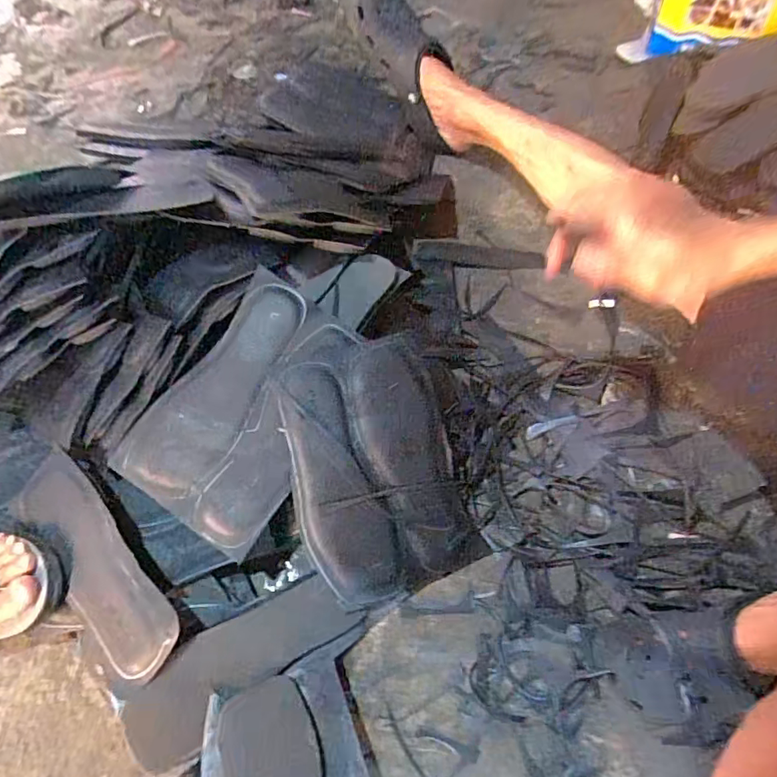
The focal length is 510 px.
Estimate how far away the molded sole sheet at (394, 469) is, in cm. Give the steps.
Edge pixels: (336, 329), (419, 589)
Actual size ≈ 31.7 cm
Apparent size = √((419 - 336)² + (589 - 329)²) = 273 px
Depth = focal length · actual size / apparent size = 510 · 31.7 / 273 = 59.2 cm
